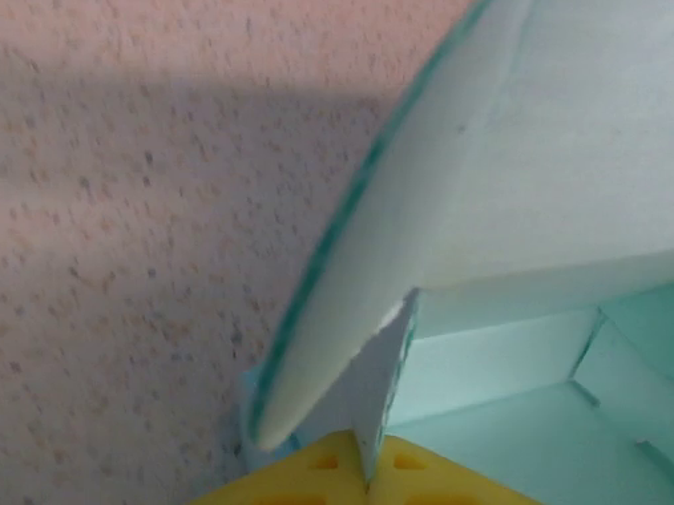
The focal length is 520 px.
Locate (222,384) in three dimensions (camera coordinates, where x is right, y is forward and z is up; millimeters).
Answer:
(-40, 180, -46)

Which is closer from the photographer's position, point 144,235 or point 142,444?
point 142,444

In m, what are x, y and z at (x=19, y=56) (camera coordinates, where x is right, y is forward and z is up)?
(-0.130, 0.221, 0.080)

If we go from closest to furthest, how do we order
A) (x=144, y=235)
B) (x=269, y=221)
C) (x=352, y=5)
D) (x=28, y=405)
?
(x=28, y=405) → (x=144, y=235) → (x=269, y=221) → (x=352, y=5)

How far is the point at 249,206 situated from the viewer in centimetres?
21.9

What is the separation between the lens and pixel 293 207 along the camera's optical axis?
8.90 inches

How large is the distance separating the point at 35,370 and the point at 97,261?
0.139 ft

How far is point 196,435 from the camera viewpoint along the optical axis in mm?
169

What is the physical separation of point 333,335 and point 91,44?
0.23 meters

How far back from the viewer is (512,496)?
0.219 ft

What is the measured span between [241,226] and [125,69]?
9.1cm

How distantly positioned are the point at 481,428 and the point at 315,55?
0.20 m

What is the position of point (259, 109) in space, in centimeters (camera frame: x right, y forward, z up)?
(-3.6, 24.7, 6.7)

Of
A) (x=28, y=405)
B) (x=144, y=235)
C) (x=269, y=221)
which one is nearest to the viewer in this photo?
(x=28, y=405)

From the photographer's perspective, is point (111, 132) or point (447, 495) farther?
point (111, 132)

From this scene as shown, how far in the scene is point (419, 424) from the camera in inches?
7.88

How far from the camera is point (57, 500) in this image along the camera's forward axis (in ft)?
0.49

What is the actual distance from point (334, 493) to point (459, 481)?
0.02 m

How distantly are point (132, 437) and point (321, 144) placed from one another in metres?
0.15

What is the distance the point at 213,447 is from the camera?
16.9 cm

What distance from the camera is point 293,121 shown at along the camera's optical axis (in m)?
0.25

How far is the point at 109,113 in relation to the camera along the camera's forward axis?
221mm
